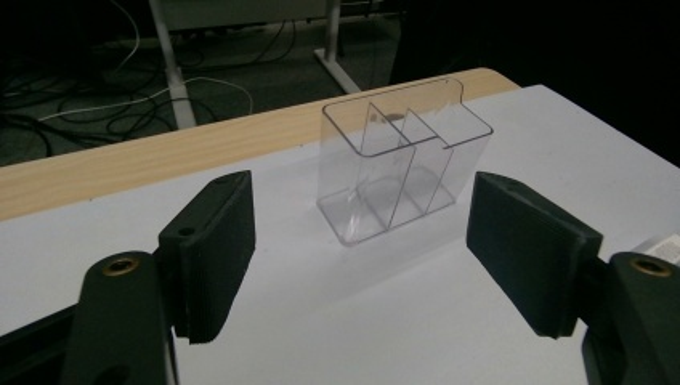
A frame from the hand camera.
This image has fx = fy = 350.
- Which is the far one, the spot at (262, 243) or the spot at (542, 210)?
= spot at (262, 243)
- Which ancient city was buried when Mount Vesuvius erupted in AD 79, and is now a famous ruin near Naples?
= Pompeii
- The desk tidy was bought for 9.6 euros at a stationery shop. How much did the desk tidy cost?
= It cost 9.6 euros.
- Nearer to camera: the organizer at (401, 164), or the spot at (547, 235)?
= spot at (547, 235)
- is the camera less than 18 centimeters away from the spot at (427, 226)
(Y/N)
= N.
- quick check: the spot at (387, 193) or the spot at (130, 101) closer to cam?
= spot at (387, 193)
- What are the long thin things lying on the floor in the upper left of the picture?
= They are cables, mostly dark with a white one among them.
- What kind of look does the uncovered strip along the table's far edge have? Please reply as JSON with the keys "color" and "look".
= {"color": "light tan", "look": "wood-like"}
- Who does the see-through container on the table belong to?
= I can't tell from the photo who owns it.
